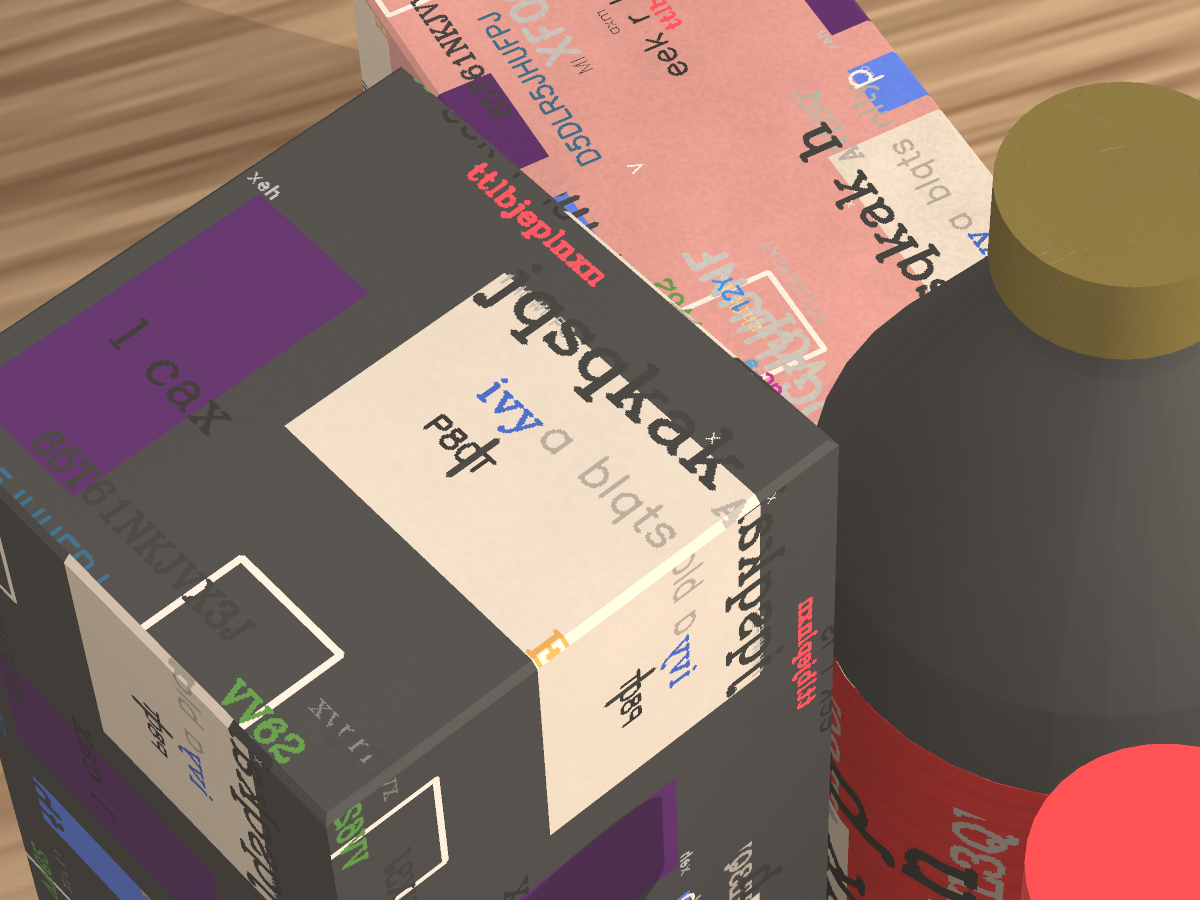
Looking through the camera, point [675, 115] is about 24 inches away.
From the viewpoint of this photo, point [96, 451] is 17 inches away.
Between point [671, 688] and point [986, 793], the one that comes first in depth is point [671, 688].
